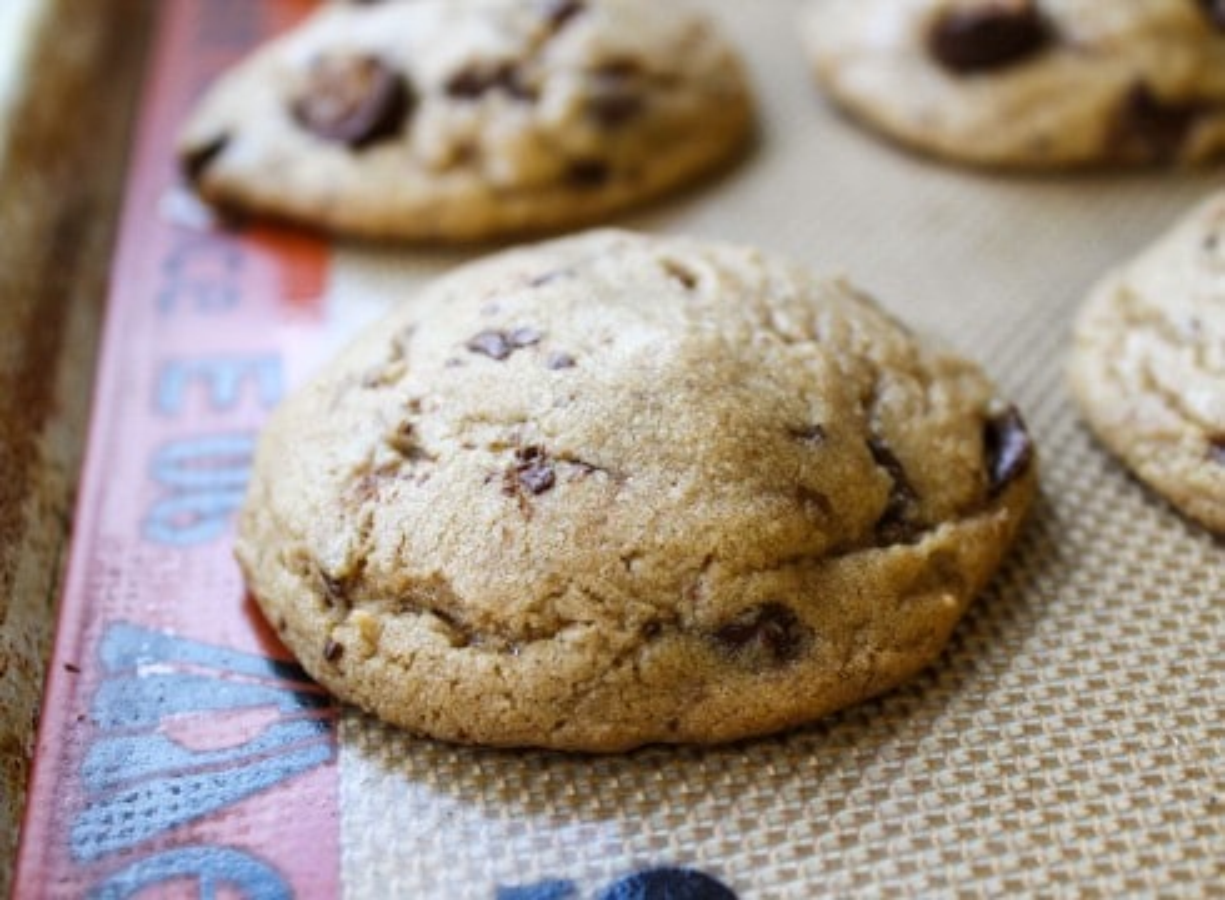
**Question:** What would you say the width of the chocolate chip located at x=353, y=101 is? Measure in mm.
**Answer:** 16mm

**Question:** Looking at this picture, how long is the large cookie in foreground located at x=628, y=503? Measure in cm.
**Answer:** 8.4cm

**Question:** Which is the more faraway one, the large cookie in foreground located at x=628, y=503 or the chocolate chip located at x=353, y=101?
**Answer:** The chocolate chip

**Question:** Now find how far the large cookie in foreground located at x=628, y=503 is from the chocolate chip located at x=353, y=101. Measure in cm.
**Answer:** 9.7cm

